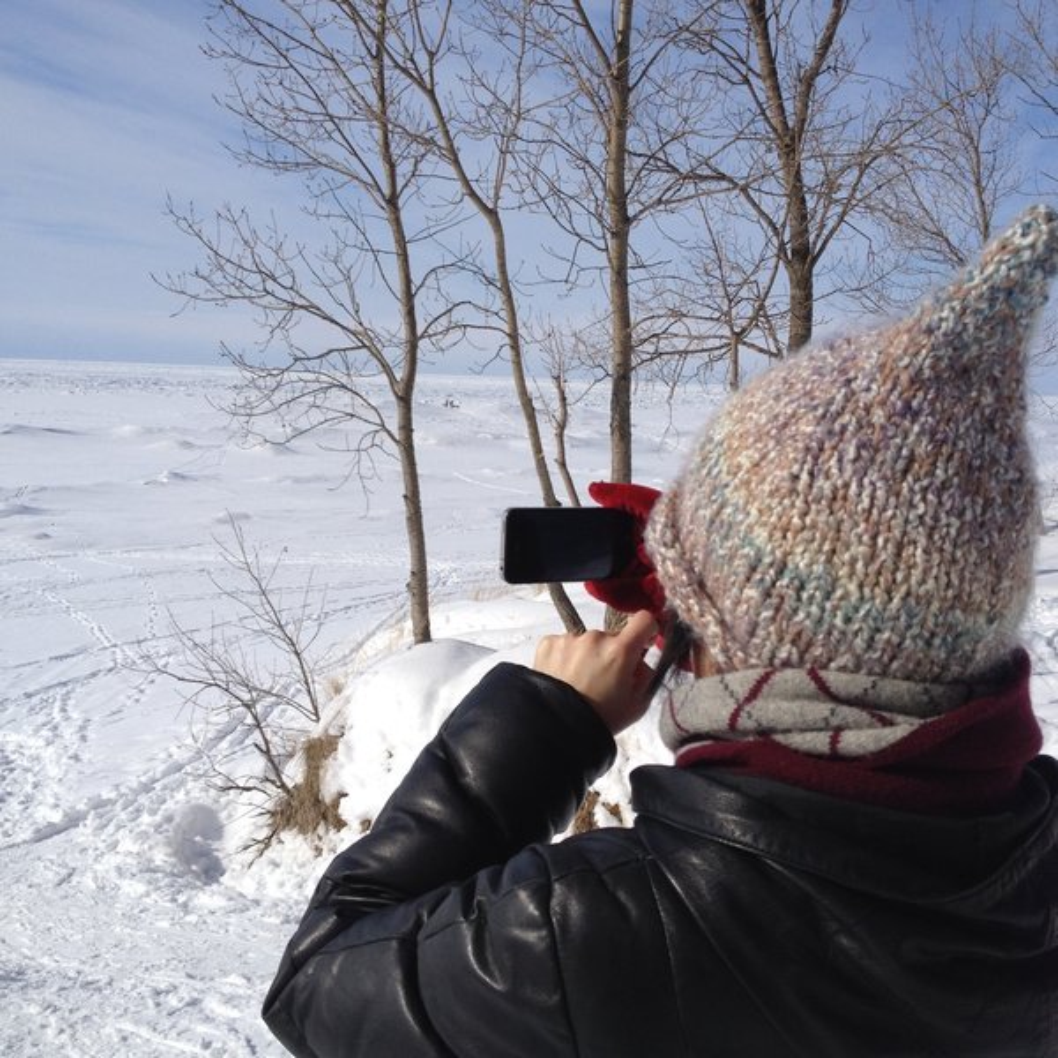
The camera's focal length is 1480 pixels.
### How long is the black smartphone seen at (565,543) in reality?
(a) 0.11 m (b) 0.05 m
a

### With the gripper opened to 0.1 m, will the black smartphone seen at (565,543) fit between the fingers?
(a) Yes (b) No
a

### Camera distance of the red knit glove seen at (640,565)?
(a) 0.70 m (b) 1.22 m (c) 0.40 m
b

